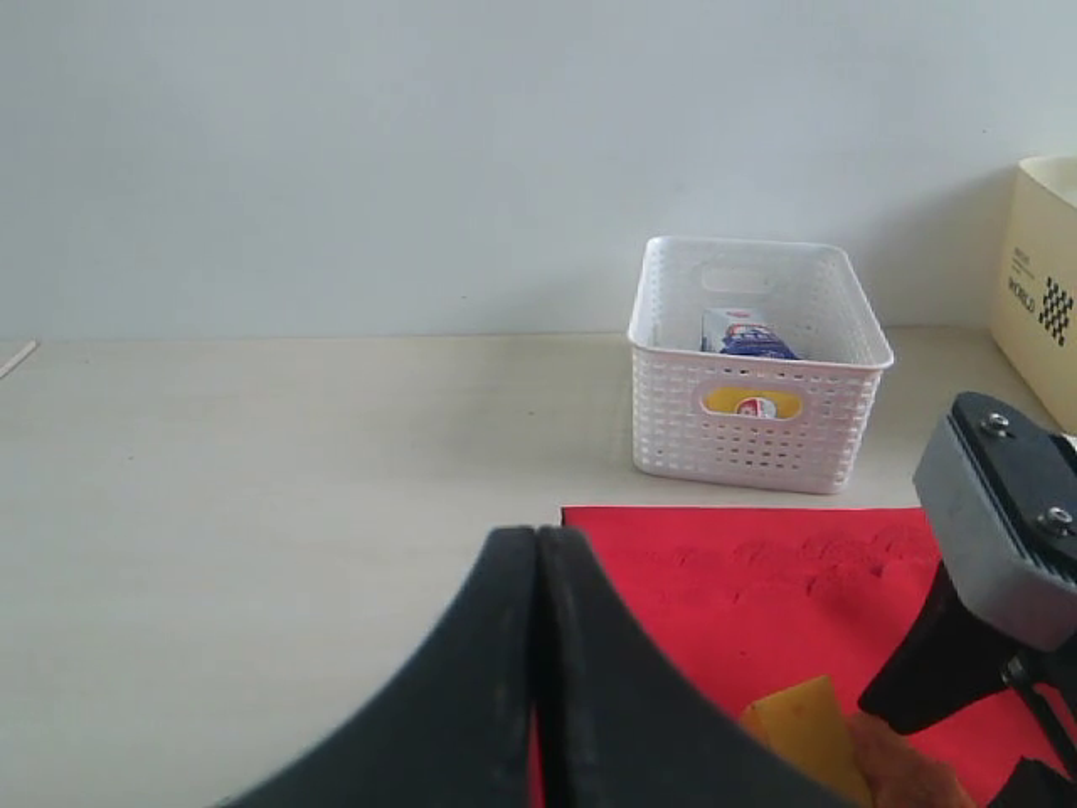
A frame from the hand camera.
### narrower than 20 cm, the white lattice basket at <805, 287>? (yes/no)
yes

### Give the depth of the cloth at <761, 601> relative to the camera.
That's 41.4 cm.

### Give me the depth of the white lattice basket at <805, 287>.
65.1 cm from the camera.

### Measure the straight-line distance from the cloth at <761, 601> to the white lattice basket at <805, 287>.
It comes to 31.3 cm.

